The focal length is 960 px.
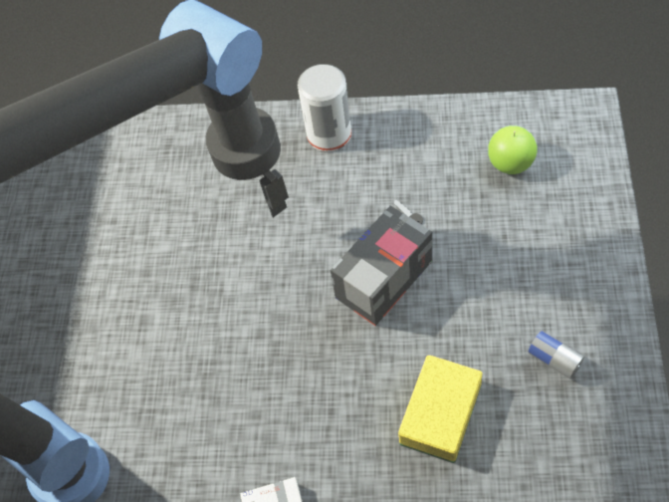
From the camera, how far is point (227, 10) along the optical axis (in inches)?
111.11

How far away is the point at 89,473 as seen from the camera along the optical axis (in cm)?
115.0

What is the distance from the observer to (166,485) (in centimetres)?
117.0

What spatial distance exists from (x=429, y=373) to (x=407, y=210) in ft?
0.873

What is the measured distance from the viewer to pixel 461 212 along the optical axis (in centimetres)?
133.7

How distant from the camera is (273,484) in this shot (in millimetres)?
1133

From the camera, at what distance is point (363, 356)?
123.6 centimetres

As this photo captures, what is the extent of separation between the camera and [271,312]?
1.282 m

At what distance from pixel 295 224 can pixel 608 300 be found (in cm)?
43.7

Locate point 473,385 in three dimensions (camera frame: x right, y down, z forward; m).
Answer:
(0.168, 0.163, 1.160)

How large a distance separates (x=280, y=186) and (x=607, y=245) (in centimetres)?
46.2

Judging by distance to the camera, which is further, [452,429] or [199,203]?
[199,203]

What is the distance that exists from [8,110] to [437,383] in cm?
60.5

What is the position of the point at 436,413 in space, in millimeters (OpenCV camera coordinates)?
(122, 194, 1146)

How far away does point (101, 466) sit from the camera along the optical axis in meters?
1.156

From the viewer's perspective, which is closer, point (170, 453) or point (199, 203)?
point (170, 453)
